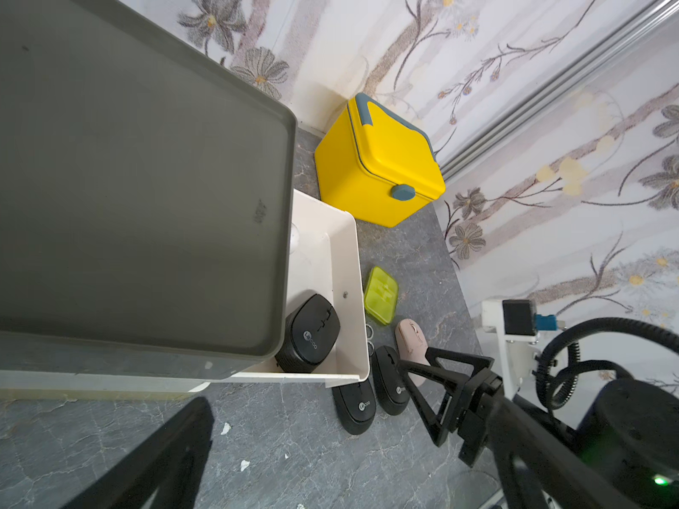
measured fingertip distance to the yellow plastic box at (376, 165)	409 mm
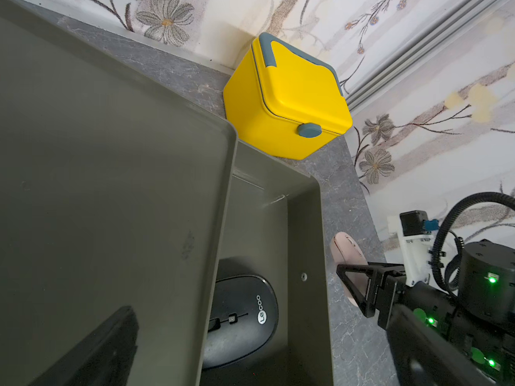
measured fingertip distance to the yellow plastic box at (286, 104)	359 mm
